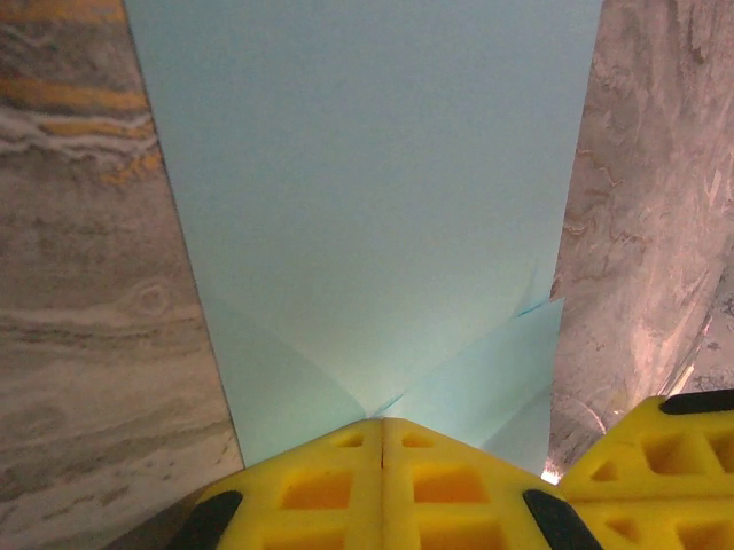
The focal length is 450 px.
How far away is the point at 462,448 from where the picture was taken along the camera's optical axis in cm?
7.5

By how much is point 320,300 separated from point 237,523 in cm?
3.2

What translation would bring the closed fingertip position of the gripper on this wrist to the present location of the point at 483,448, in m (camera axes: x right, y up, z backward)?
(0.033, -0.019, -0.046)

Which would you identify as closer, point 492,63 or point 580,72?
point 492,63

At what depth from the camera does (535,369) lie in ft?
0.493

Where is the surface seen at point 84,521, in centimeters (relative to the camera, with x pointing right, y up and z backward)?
(-3.5, -3.0, -5.4)

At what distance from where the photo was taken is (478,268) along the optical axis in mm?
101

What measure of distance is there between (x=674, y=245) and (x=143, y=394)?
288 millimetres

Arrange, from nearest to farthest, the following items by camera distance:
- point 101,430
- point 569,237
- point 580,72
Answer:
point 101,430, point 580,72, point 569,237

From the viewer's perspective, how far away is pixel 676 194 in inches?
8.60

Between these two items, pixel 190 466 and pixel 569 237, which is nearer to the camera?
pixel 190 466

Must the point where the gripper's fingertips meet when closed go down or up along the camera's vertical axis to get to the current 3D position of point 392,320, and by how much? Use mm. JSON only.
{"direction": "up", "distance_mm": 27}

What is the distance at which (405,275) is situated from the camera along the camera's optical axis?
8.3 cm

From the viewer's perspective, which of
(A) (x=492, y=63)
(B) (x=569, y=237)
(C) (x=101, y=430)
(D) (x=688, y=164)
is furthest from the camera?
(D) (x=688, y=164)

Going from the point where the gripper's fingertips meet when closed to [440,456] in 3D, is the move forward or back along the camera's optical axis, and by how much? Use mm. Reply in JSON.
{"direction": "back", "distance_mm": 20}

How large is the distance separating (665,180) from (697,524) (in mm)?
157

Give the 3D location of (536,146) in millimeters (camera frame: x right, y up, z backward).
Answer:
(38, 30, -104)

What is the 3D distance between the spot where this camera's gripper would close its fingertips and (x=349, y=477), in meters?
0.024

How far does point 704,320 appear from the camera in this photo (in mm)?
514

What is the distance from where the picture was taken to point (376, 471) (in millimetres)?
69

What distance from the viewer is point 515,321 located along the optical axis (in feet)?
0.412

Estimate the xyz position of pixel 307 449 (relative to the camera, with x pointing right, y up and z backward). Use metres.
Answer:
(-0.011, -0.030, -0.077)

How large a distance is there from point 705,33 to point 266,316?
20.3 centimetres

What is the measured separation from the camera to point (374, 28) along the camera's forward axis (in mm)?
61

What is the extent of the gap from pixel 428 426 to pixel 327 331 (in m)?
0.049

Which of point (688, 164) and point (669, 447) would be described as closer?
point (669, 447)
